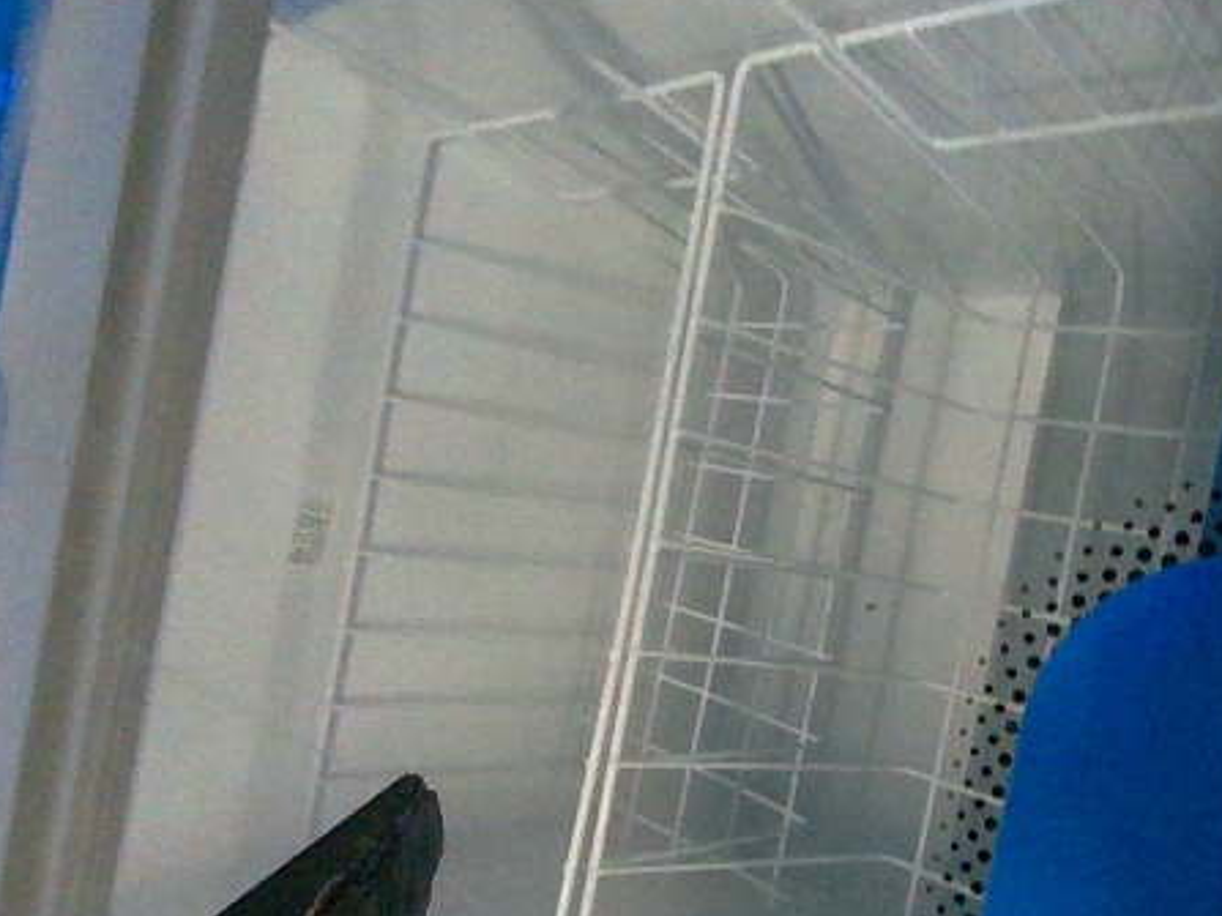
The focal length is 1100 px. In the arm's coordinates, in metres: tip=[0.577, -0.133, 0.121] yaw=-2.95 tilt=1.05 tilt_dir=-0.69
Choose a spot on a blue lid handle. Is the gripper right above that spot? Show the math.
Blue lid handle: pixel (1185, 876)
Where the gripper would land: (1046, 824)
Offset right in the image: about 0.015 m
Offset up in the image: about -0.005 m
Image right, in the arm's axes = (cos(yaw), sin(yaw)) = (cos(-2.95), sin(-2.95)) = (-0.982, -0.190)
Image up, in the arm's axes = (-sin(yaw), cos(yaw)) = (0.190, -0.982)
Move = offset right * image right + offset up * image up = 0.015 * (-0.982, -0.190) + (-0.005) * (0.190, -0.982) = (-0.016, 0.002) m
New position = tip + move = (0.577, -0.133) + (-0.016, 0.002) = (0.561, -0.131) m
Length of the move = sqrt((-0.016)^2 + 0.002^2) = 0.016 m
Lined up (within 0.02 m)? 0.016 < 0.02, so yes
